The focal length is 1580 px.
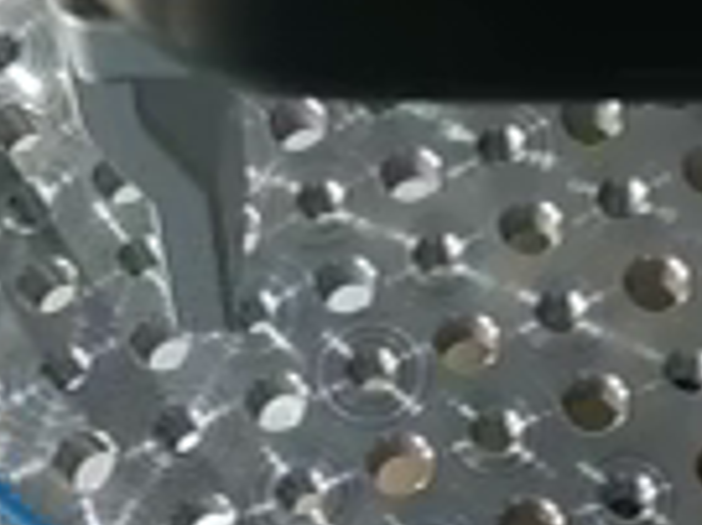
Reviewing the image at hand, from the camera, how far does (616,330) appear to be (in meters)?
0.223

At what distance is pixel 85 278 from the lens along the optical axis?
0.778 ft

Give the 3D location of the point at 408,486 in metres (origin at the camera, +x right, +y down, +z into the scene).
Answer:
(0.008, 0.031, 0.220)

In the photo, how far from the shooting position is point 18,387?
0.760 ft

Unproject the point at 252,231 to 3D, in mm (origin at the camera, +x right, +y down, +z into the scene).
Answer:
(-15, -5, 236)

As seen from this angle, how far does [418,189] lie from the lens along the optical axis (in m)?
0.236

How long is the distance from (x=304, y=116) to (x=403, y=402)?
49mm

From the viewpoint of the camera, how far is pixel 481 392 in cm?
22.2

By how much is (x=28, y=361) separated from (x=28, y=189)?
0.092ft

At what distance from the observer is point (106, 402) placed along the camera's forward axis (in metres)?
0.229

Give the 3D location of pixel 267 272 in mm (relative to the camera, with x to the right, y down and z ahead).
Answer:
(-12, 2, 234)

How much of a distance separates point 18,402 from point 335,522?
0.050 meters

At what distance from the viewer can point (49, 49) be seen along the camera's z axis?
0.833 ft

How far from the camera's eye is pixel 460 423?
0.725ft

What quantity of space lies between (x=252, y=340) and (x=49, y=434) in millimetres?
32

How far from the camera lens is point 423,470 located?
0.220 metres
